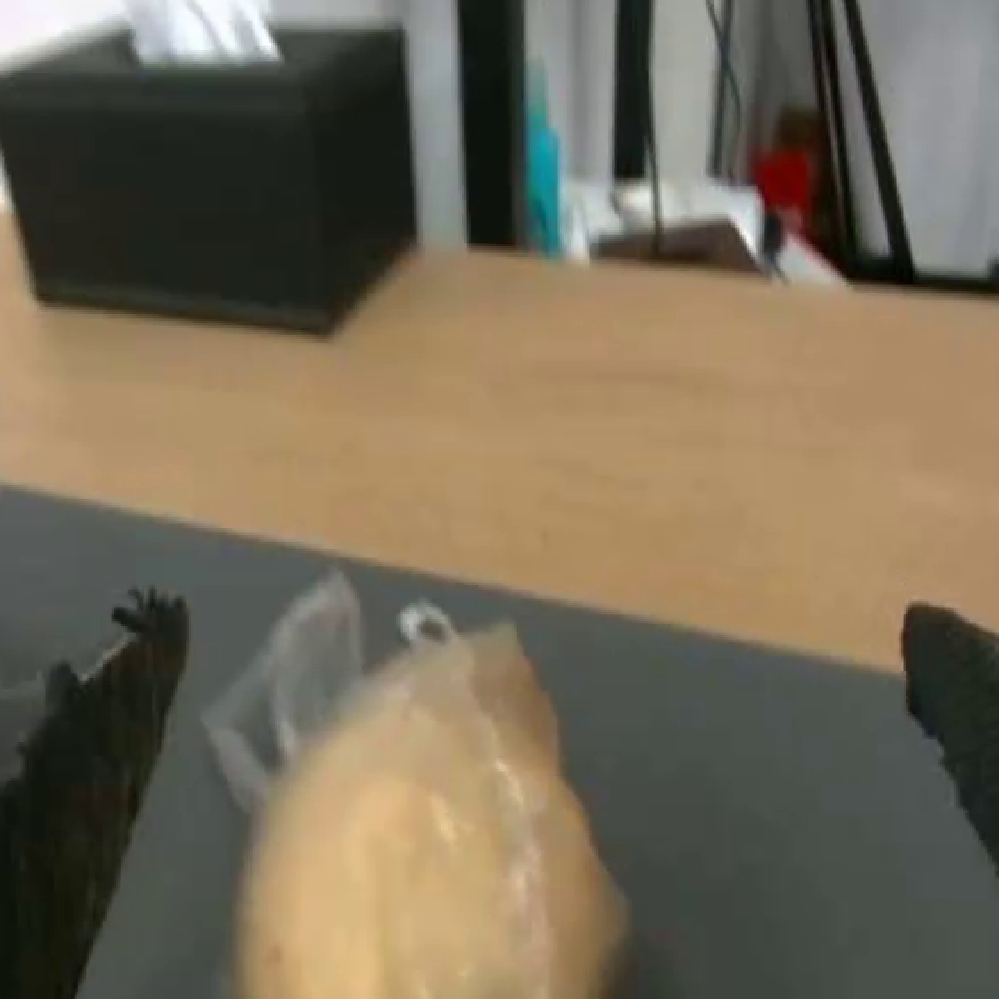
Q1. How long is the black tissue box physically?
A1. 22.0 centimeters.

